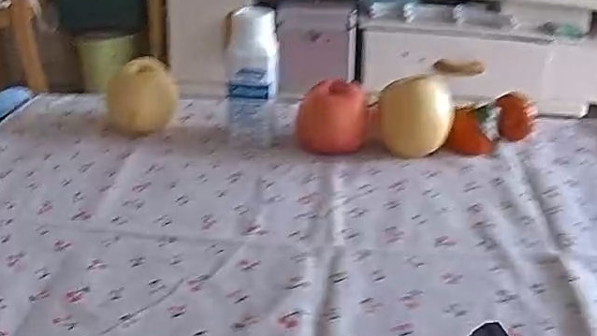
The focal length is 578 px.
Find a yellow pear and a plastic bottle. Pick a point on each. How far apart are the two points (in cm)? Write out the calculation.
Yellow pear: at (142, 94), depth ≈ 59.7 cm
Plastic bottle: at (252, 75), depth ≈ 55.8 cm
Gap across the image ≈ 11.6 cm
Depth gap = 59.7 - 55.8 = 3.9 cm
Total distance = √(gap across the image² + depth gap²) = √(11.6² + 3.9²) = 12.2 cm
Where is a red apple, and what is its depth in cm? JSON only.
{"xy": [334, 117], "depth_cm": 54.5}
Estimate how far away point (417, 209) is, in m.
0.481
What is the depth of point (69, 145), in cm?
60.8
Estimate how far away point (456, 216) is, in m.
0.470
